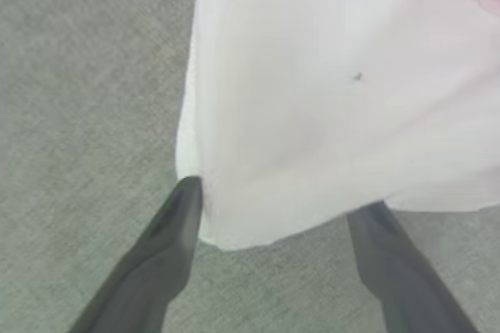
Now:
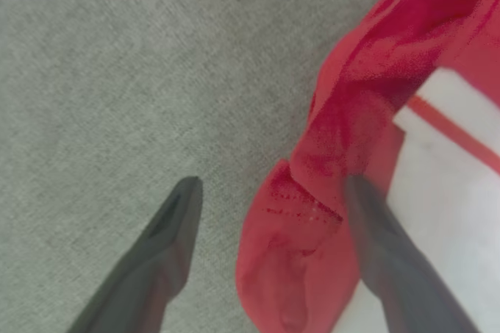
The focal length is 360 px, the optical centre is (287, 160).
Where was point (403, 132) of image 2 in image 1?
out of view
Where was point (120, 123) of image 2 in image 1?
out of view
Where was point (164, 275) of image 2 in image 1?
on the gripper
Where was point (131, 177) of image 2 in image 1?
out of view
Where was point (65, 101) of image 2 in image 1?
out of view
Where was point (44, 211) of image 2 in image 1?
out of view
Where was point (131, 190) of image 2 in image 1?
out of view
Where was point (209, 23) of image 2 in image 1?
out of view
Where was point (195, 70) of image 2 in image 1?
out of view
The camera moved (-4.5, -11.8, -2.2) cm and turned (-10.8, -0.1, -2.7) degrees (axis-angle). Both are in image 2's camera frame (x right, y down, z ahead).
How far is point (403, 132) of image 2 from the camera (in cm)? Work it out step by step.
Same point in image 1: out of view, so can't triangulate
Depth by eye ≈ 9.8 cm
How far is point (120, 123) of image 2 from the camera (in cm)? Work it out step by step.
Same point in image 1: out of view, so can't triangulate
Depth by eye ≈ 12.9 cm
